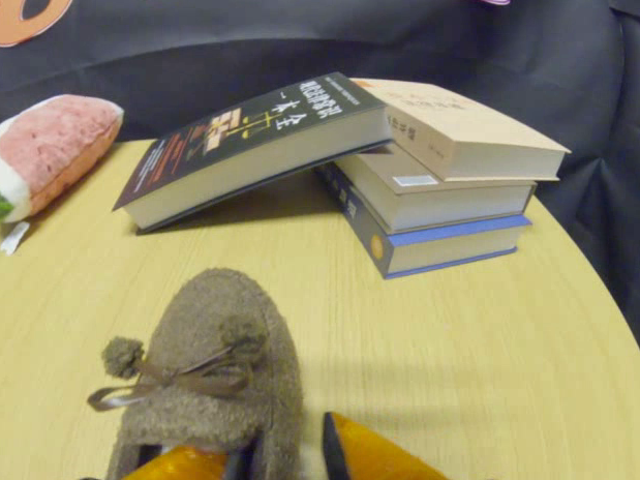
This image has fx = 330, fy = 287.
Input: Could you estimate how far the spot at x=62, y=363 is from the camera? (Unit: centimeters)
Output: 16.4cm
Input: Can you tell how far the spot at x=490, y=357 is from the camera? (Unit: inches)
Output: 7.9in
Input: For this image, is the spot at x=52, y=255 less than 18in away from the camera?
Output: Yes
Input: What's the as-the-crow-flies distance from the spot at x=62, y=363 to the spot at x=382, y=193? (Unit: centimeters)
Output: 28.2cm
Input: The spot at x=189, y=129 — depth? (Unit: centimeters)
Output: 37.0cm
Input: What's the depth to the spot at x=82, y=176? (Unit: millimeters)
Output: 419mm
